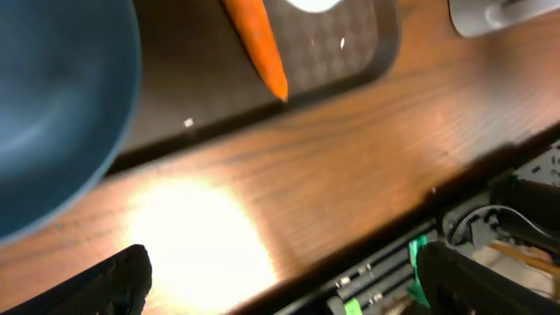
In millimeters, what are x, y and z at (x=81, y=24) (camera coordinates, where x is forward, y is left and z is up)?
(162, 116, 78)

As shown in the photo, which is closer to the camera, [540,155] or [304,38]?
[304,38]

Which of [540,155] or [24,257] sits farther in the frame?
[540,155]

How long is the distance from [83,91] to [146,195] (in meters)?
0.08

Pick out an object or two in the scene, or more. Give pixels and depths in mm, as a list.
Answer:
- dish (52, 105): 168 mm

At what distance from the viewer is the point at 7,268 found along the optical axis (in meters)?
0.18

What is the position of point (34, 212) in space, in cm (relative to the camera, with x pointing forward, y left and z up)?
(14.1, 12.4, -2.7)

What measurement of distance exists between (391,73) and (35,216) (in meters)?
0.28

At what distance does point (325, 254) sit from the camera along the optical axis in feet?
0.89

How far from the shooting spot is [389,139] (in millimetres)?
278

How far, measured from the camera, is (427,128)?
295 mm

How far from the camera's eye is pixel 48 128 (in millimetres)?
169

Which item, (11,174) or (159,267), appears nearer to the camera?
(11,174)

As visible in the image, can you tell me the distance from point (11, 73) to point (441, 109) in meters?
0.35

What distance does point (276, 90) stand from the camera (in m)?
0.21

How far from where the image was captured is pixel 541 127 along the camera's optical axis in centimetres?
37.3

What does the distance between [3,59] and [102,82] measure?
0.164 ft

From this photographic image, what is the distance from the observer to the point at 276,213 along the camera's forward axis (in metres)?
0.24
